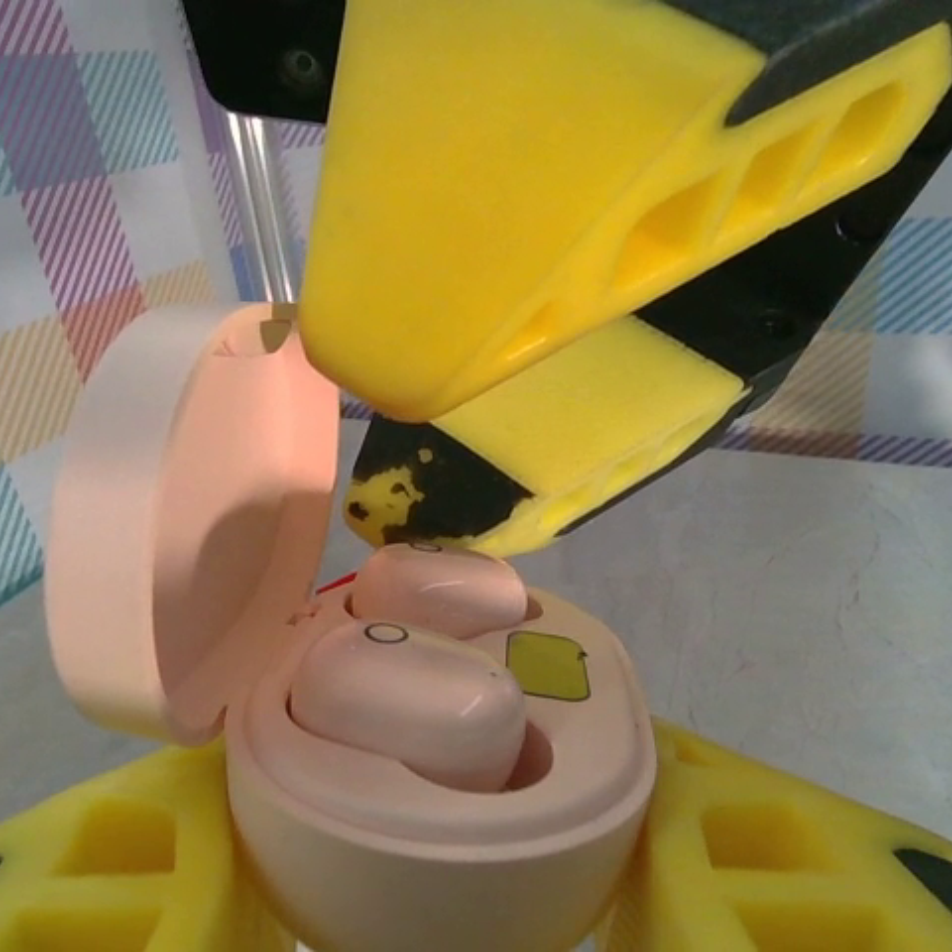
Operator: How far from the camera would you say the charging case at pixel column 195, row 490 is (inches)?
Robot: 3
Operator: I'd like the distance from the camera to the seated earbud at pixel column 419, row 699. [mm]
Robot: 63
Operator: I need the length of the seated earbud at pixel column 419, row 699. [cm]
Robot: 2
